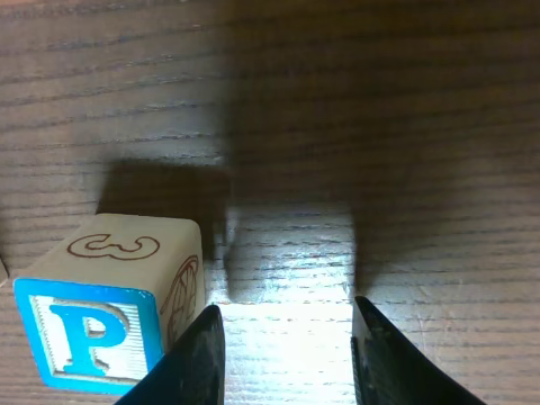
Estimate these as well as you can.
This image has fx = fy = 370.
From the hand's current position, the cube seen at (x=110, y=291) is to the left.
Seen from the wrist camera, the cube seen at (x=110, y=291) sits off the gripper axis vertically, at 2.4 centimetres up.
